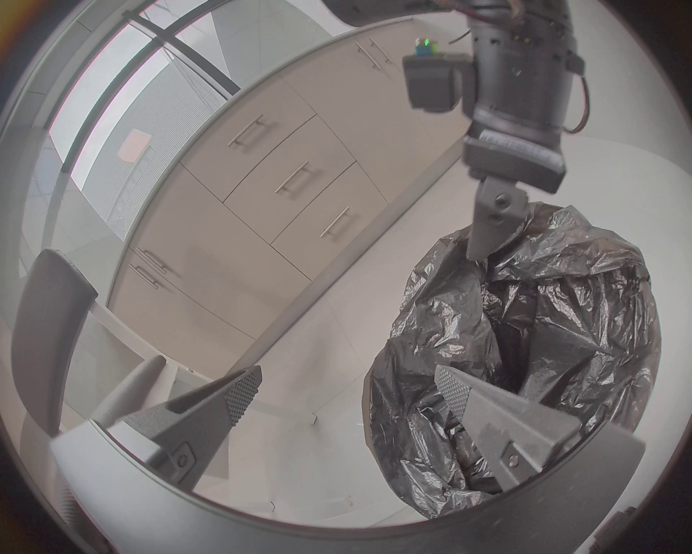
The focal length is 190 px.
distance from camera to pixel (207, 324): 66.7 cm
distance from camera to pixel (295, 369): 66.0 cm
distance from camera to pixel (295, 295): 76.4 cm
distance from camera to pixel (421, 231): 67.8 cm
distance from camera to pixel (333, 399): 46.8 cm
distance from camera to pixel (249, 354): 83.9 cm
